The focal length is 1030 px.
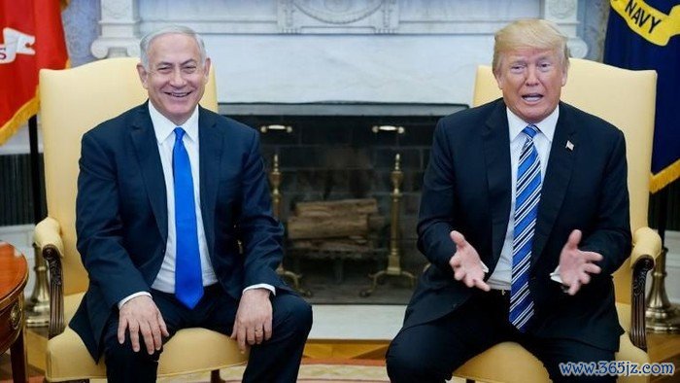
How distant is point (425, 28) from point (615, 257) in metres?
2.22

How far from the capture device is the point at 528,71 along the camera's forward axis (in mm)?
2611

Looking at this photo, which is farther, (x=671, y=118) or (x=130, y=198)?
(x=671, y=118)

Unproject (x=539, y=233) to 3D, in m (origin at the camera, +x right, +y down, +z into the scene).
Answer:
(0.51, 0.11, 2.62)

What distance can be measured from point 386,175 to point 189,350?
6.72ft

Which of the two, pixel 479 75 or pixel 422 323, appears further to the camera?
pixel 479 75

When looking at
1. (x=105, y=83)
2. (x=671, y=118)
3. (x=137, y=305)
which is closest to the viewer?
(x=137, y=305)

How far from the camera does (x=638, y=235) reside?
290 centimetres

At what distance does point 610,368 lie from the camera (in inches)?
99.0

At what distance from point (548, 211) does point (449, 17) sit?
2147 mm

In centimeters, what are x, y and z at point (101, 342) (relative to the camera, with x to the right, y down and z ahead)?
(-60, 38, 260)

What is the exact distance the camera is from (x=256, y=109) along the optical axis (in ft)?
14.7

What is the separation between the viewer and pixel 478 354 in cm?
262

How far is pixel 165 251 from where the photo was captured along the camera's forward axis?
2.72 m

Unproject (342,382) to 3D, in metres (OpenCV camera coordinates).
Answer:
(0.01, 0.66, 3.58)

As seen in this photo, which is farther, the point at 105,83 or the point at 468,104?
the point at 468,104

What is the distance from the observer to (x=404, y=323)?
2744 millimetres

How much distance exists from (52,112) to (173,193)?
0.60 m

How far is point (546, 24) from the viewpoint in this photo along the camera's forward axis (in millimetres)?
2629

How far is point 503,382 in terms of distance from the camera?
260cm

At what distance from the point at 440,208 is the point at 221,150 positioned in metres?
0.62

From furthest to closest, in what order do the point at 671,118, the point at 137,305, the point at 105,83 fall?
the point at 671,118
the point at 105,83
the point at 137,305

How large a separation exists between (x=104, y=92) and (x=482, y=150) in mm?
1197
